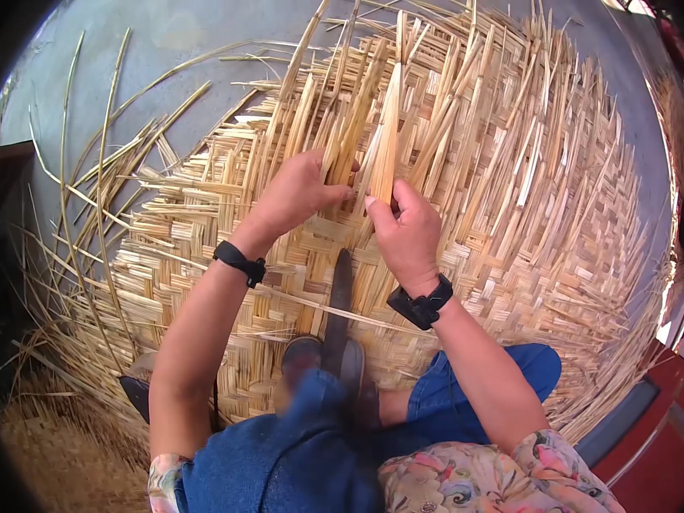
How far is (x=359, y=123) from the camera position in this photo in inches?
11.09

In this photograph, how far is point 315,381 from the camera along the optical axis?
299 mm

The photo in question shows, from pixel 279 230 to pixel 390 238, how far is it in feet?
0.40

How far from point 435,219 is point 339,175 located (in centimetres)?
13.1

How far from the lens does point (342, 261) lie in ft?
1.28

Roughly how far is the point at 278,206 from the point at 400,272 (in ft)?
0.50

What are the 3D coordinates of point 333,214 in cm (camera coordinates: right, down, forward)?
(-1.2, -5.8, 35.7)

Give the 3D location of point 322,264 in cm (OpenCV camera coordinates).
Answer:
(-3.0, 1.2, 39.9)

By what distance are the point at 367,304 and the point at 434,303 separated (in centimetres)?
15.8

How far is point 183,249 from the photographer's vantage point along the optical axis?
37.0 centimetres

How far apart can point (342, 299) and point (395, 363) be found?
18.6 cm

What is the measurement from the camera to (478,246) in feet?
1.35

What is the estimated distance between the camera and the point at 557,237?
406mm

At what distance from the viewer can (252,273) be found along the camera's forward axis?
279 mm

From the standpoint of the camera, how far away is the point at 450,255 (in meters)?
0.41

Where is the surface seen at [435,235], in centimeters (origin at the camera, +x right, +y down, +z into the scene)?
(10.7, -2.5, 28.9)

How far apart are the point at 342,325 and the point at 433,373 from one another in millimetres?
213

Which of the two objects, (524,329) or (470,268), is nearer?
(470,268)

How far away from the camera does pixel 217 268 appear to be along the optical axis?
25.0cm
